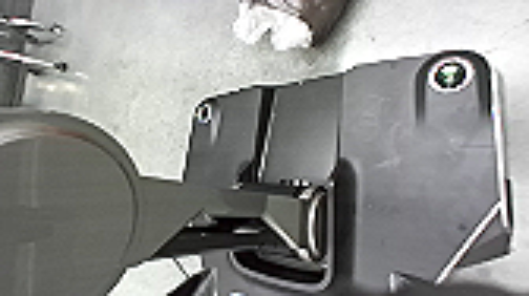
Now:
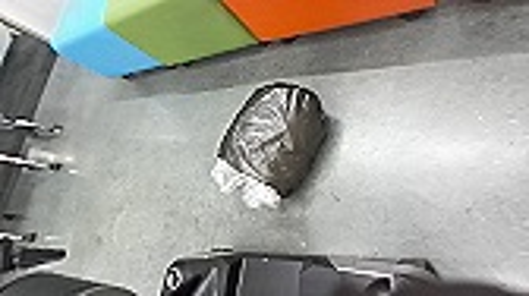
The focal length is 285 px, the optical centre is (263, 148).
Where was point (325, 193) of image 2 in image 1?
[359, 35]
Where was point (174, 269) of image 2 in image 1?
[206, 105]
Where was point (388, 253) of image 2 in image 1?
hidden
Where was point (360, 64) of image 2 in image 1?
out of view
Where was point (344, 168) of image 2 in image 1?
[383, 5]
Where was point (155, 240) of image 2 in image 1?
[174, 117]
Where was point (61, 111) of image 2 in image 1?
[59, 10]
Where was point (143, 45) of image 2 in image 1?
out of view
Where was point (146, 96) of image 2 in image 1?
out of view
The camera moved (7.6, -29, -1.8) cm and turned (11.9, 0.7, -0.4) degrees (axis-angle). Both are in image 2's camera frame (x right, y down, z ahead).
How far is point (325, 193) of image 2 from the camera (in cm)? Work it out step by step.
In image 1: (359, 35)
Lens distortion: small
Without the rotation = (359, 35) rotated by (-11.9, -0.7, 0.4) degrees = (350, 100)
Shift in y = 100 − 193 = -93 px
Pixels from centre = 100 − 148 = -48 px
Depth = (focal length × move down − pixels from centre × move ahead) ÷ shift = (285 × (-29) − (-48) × (-1.8)) ÷ (-93) = (-8265 − 86.4) ÷ (-93) = -8351.4 ÷ (-93) = 89.8 cm
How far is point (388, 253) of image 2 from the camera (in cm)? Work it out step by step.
In image 1: hidden, so can't triangulate
Depth by eye ≈ 75.4 cm
